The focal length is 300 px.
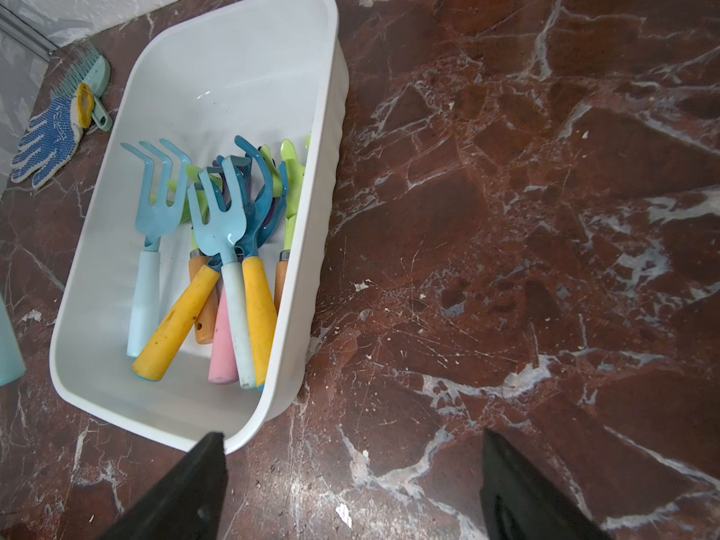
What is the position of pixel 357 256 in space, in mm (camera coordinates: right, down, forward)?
(-3, -11, 267)

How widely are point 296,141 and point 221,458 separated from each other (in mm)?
286

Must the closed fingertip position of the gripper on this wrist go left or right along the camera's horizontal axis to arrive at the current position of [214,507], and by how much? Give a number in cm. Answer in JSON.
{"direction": "left", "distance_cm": 3.9}

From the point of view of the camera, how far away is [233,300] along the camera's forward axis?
25.9 cm

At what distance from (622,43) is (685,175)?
105 millimetres

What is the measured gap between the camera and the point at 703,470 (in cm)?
17.1

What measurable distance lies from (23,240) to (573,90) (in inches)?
29.10

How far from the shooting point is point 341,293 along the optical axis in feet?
0.87

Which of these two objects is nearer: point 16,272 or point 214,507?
point 214,507

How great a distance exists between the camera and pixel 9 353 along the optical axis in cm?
19.3

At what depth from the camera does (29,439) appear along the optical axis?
35.8 centimetres

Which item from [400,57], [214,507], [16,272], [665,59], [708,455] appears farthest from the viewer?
[16,272]

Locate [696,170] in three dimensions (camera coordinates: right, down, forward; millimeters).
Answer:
(216, -59, 203)

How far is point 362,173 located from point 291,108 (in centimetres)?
11.6

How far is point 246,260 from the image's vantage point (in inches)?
10.06

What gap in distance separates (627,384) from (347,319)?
0.617ft

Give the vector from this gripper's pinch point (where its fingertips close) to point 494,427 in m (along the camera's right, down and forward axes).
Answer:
(0.093, 0.047, 0.112)

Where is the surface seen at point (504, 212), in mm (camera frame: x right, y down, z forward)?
(109, -41, 235)

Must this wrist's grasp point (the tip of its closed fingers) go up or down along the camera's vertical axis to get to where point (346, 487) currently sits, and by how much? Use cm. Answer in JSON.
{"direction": "down", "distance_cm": 10.2}

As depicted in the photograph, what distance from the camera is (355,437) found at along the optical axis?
23.4cm

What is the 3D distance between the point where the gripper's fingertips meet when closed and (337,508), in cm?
17.7

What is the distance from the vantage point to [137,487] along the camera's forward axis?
0.951 feet

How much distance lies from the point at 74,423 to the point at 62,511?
8.3cm

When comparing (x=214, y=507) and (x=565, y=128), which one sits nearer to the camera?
(x=214, y=507)

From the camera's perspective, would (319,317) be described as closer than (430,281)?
No

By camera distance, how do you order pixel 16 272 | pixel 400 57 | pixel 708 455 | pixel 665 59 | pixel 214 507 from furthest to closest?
pixel 16 272
pixel 400 57
pixel 665 59
pixel 708 455
pixel 214 507

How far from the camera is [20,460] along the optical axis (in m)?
0.35
